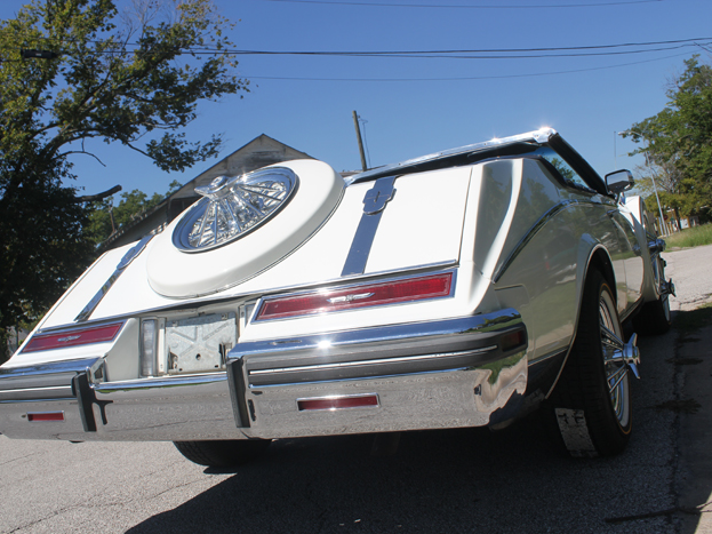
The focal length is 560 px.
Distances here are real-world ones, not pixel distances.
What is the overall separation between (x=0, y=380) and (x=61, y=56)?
18273 mm

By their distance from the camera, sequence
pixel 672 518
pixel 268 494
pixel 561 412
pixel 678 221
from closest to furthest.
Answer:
1. pixel 672 518
2. pixel 561 412
3. pixel 268 494
4. pixel 678 221

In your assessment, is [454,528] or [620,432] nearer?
[454,528]

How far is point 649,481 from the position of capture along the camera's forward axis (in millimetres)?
2220

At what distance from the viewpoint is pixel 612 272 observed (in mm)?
2911

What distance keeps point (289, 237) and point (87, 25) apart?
1962 cm

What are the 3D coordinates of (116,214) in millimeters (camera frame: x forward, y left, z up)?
(75495, 32815, 7188)

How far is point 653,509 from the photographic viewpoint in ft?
6.54

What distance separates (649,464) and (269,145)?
69.1 ft

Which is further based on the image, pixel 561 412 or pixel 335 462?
pixel 335 462

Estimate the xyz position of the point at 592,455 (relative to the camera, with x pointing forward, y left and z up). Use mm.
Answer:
(2470, -1041, -831)

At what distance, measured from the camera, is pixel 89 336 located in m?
2.38

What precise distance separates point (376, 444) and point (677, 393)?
89.7 inches

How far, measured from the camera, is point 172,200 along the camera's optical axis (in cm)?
1543

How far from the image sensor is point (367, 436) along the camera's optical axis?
3.49 m

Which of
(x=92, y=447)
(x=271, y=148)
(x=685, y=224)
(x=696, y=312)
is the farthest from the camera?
(x=685, y=224)

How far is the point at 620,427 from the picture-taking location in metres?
2.46

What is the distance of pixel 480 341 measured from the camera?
5.12ft

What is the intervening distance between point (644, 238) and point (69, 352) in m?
4.00

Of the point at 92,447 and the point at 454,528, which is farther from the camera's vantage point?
the point at 92,447

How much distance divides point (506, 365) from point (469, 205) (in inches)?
23.3

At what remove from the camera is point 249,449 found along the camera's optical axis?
3.31 m

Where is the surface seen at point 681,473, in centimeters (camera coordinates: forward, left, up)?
(226, -131, -83)
